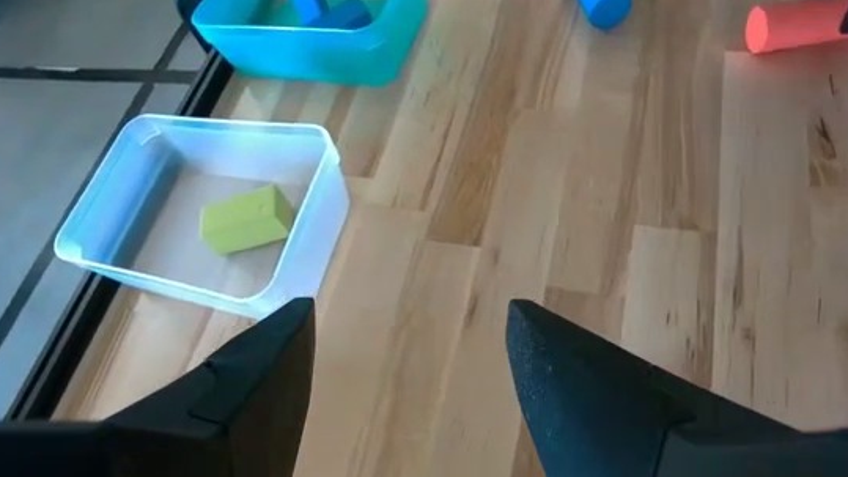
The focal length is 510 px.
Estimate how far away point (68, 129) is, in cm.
201.5
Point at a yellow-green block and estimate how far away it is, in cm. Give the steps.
Location: (246, 222)
Edges: (201, 234), (290, 208)
Apparent size = sqrt((290 - 201)^2 + (234 - 208)^2) = 93 px
Physical size ≈ 6.7 cm
Depth = focal length * physical size / apparent size = 510 * 6.7 / 93 = 36.7 cm
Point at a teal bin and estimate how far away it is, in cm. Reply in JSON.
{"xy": [318, 57], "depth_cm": 42.1}
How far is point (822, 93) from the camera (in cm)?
31.5
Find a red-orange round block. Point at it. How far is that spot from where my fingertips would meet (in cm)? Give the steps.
Where the fingertips would meet: pixel (420, 325), depth ≈ 11.0 cm
Red-orange round block: pixel (795, 24), depth ≈ 32.3 cm
Forward = object depth - fingertip depth = 32.3 - 11.0 = 21.3 cm
Right of the fingertips ≈ 26.1 cm
Down from the fingertips ≈ -15.5 cm
Distance = sqrt(forward^2 + right^2 + down^2) = sqrt(21.3^2 + 26.1^2 + (-15.5)^2) = 37.1 cm
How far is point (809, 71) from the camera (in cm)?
32.5
